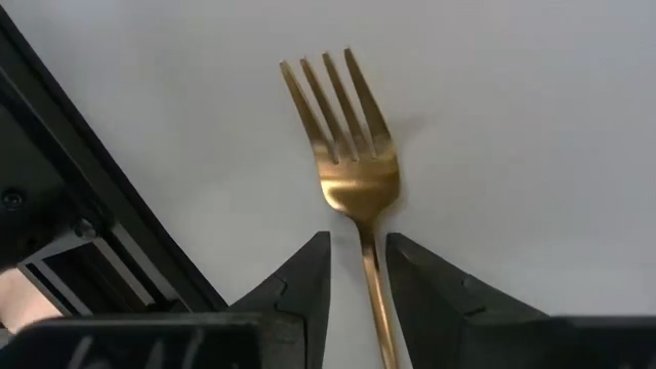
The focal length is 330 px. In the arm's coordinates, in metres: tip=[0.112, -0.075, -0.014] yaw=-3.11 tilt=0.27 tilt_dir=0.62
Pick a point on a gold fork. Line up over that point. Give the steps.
Gold fork: at (359, 172)
Going straight down, the gripper lands at: (361, 245)
Error right in the image ≈ -0.001 m
Error up in the image ≈ 0.029 m
Image right, in the arm's axes = (cos(yaw), sin(yaw)) = (cos(-3.11), sin(-3.11)) = (-1.000, -0.032)
Image up, in the arm's axes = (-sin(yaw), cos(yaw)) = (0.032, -1.000)
Move = error right × image right + error up × image up = -0.001 × (-1.000, -0.032) + 0.029 × (0.032, -1.000) = (0.002, -0.029) m
New position = tip + move = (0.112, -0.075) + (0.002, -0.029) = (0.114, -0.104) m
Distance to move = √(0.002² + (-0.029)²) = 0.029 m
Lined up to begin with (within 0.02 m)? 0.029 ≥ 0.02, so no
